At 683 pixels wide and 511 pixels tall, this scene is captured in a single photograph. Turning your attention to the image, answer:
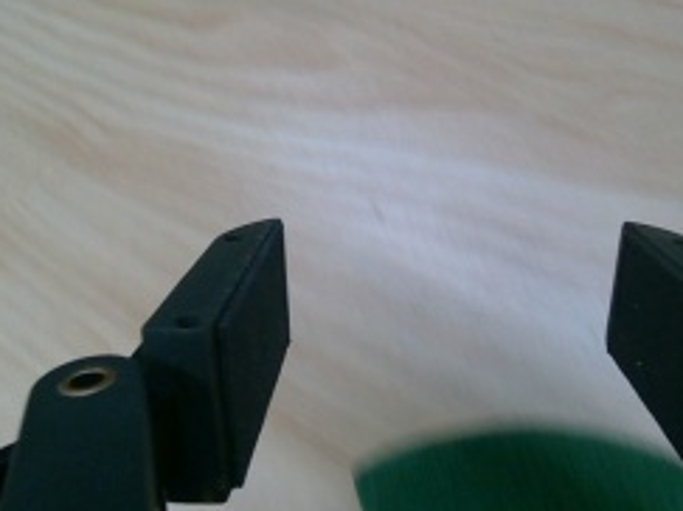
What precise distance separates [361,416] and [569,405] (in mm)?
57

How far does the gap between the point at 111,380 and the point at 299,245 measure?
0.128 meters

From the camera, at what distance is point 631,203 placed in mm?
184

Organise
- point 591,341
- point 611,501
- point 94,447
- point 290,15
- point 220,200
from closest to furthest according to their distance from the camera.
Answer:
point 94,447, point 611,501, point 591,341, point 220,200, point 290,15

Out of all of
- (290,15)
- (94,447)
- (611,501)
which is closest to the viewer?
(94,447)

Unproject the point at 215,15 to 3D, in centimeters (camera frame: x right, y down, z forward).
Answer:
(-5.0, -9.6, 24.7)

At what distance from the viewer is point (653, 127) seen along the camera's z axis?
0.194 m

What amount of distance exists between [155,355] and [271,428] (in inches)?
4.20

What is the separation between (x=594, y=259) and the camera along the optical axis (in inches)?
7.03

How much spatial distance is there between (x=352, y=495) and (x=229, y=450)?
96mm

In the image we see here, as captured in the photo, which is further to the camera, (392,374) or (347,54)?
(347,54)

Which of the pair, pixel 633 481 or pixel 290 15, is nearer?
pixel 633 481

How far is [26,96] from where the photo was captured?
0.243 metres

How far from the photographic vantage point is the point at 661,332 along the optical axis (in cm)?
8.6

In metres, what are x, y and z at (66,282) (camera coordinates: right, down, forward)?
(-0.088, 0.008, 0.205)

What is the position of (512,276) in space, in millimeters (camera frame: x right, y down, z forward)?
(52, 6, 181)

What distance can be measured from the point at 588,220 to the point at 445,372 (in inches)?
2.59

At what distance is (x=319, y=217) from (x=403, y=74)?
0.064 metres

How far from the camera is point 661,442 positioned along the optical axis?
155 millimetres

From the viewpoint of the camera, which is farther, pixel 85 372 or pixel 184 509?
pixel 184 509

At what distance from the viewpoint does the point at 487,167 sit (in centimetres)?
19.8

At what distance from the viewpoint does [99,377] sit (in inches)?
2.86

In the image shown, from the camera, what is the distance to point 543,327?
6.80 inches
